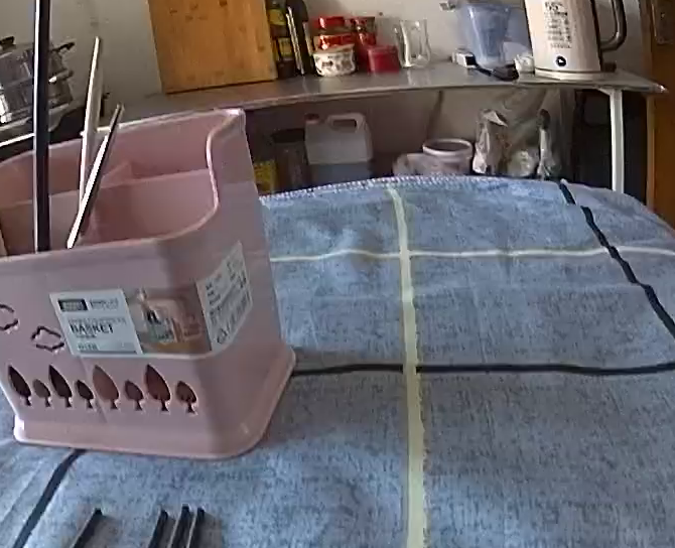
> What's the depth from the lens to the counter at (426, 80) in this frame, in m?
Close to 1.3 m.
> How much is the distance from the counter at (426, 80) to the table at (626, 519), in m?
1.2 m or so.
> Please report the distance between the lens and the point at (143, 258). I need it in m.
Looks like 0.2 m.
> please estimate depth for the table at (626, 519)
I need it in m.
About 0.2 m from the camera.
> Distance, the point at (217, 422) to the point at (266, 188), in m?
It's about 1.3 m.
